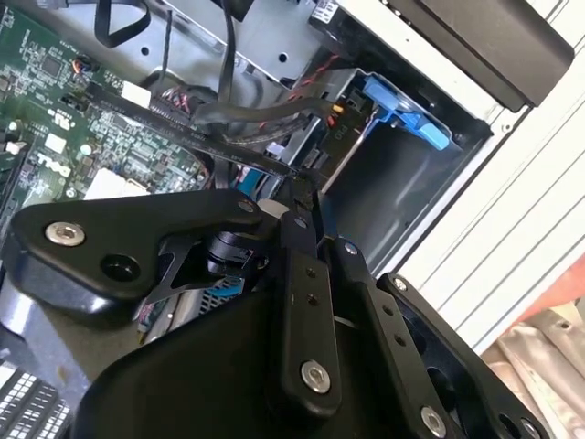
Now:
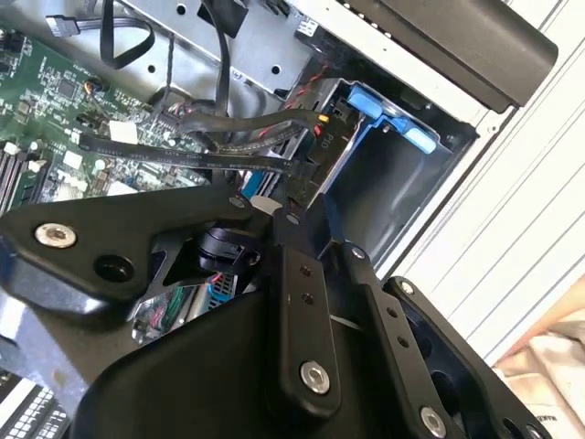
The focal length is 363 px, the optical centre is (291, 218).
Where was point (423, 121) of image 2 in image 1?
[437, 116]
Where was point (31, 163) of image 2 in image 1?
[9, 144]
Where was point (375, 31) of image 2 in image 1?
[398, 19]
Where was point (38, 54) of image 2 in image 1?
[21, 26]
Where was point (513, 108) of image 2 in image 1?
[527, 107]
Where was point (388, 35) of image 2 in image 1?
[410, 24]
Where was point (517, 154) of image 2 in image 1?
[507, 157]
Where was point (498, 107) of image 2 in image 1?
[513, 106]
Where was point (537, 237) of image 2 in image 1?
[520, 239]
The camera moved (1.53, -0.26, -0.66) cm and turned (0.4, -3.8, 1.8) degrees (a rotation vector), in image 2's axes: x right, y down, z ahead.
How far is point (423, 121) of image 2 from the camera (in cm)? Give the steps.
In image 1: (437, 116)
Lens distortion: small
Without the rotation = (437, 116) rotated by (-0.4, 3.8, -1.8) degrees = (462, 111)
Parallax in x = 462 - 423 = 39 px
Pixels from centre = 462 - 291 = 171 px
Depth = (focal length · move right - pixels from centre · move ahead) / parallax = (363 · 1.53 - 171 · (-0.66)) / 39 = (555.39 - (-112.86)) / 39 = 668.25 / 39 = 17.1 cm
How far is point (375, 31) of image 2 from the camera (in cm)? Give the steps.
In image 1: (398, 19)
Lens distortion: small
Without the rotation = (398, 19) rotated by (-0.4, 3.8, -1.8) degrees = (418, 14)
Parallax in x = 418 - 375 = 43 px
Pixels from centre = 418 - 291 = 127 px
Depth = (focal length · move right - pixels from centre · move ahead) / parallax = (363 · 1.53 - 127 · (-0.66)) / 43 = (555.39 - (-83.82)) / 43 = 639.21 / 43 = 14.9 cm
